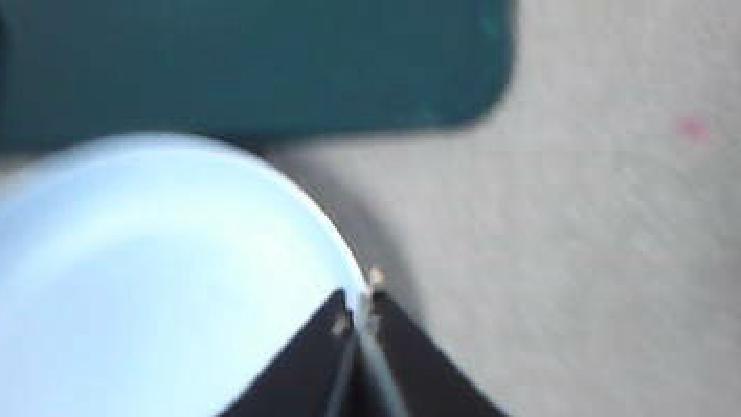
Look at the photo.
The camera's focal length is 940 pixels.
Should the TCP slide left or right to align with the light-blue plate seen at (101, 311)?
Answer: Easy: left.
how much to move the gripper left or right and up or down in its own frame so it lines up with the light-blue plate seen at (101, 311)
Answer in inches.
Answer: The gripper should go 3.8 inches to the left and 4.8 inches down.
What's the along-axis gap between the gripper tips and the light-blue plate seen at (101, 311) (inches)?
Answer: Around 7.7 inches to go.
